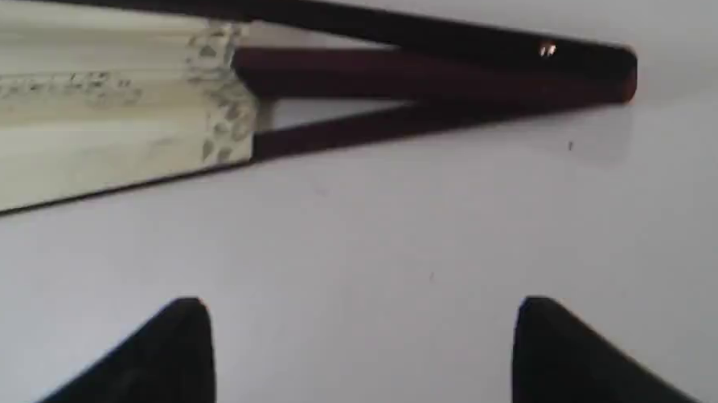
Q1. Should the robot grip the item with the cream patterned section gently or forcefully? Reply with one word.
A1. Gently

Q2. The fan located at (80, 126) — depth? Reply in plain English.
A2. The fan located at (80, 126) is at a depth of 303 mm.

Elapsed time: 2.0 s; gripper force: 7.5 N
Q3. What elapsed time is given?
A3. The elapsed time is 2.0 s.

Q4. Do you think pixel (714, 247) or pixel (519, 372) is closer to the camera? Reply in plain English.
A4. Between pixel (714, 247) and pixel (519, 372), the lens is nearest to pixel (519, 372).

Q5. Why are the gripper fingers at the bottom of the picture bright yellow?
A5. They're black, not yellow.

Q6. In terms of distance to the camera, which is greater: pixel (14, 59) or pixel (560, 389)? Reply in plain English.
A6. Between pixel (14, 59) and pixel (560, 389), the more distant from the lens is pixel (14, 59).

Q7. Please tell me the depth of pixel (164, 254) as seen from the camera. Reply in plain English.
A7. Looking through the camera, pixel (164, 254) is about 277 mm away.

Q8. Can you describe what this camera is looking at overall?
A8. A partly opened folding fan with dark reddish-brown ribs and a cream, patterned leaf lies on a plain pale surface. Two dark gripper fingers poke into view along the bottom edge, and nothing else is on the surface apart from a few tiny marks.

